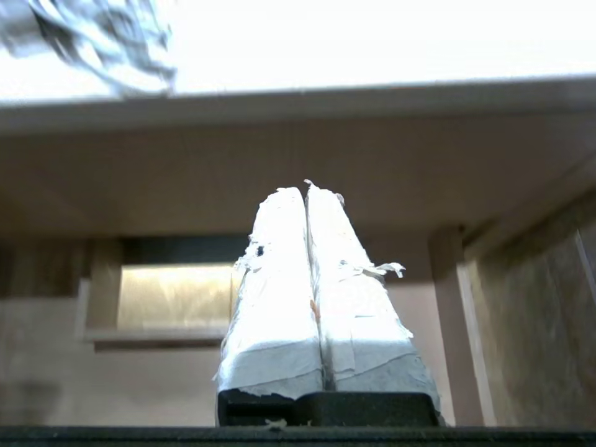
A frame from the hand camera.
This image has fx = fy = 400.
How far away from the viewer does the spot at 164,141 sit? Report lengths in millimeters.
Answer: 373
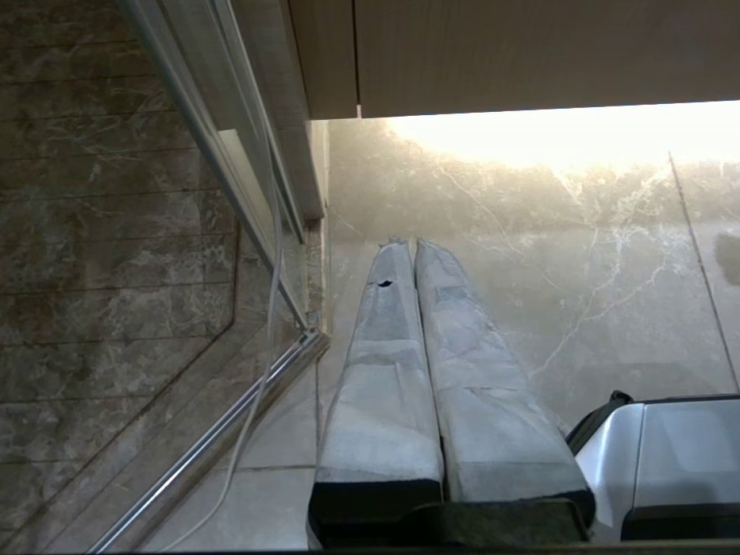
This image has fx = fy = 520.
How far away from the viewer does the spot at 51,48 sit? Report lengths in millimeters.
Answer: 882
